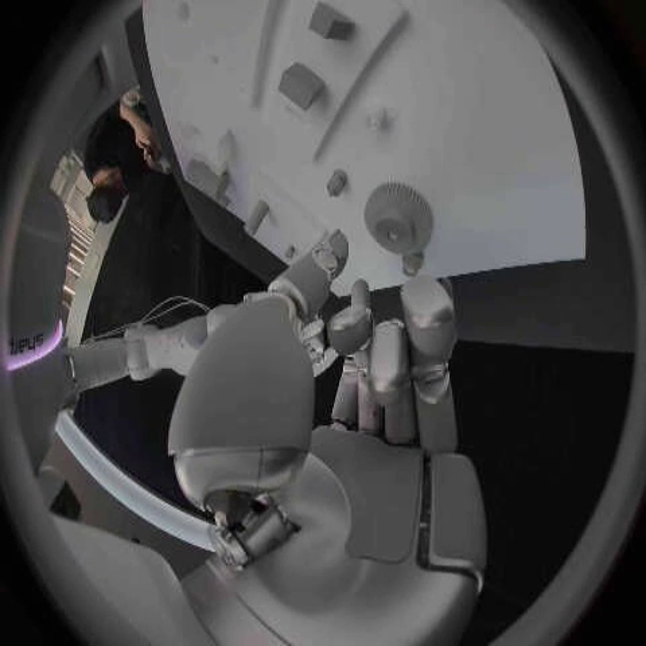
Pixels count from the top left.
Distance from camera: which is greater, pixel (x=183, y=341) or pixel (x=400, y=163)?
Pixel (x=183, y=341).
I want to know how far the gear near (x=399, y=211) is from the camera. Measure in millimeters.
124 mm.
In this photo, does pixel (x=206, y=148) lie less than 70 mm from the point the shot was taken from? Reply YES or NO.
NO.
